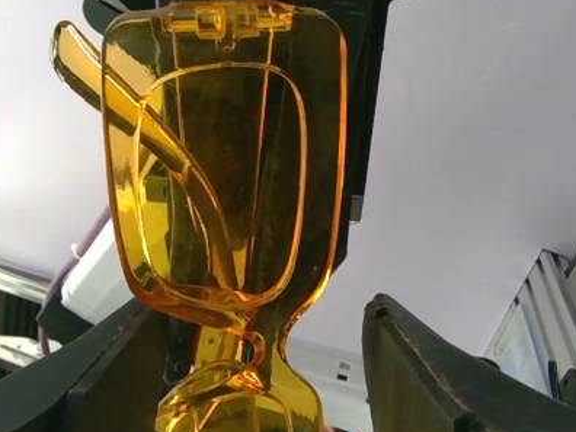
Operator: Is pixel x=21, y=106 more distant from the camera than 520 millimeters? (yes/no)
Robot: yes
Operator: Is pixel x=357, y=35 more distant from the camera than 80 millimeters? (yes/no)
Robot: yes
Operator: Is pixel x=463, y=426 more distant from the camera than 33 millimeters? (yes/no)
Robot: yes
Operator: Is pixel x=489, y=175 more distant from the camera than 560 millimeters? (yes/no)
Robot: yes
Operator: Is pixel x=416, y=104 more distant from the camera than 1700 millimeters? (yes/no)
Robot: no
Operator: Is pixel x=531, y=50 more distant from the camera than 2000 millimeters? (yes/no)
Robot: no
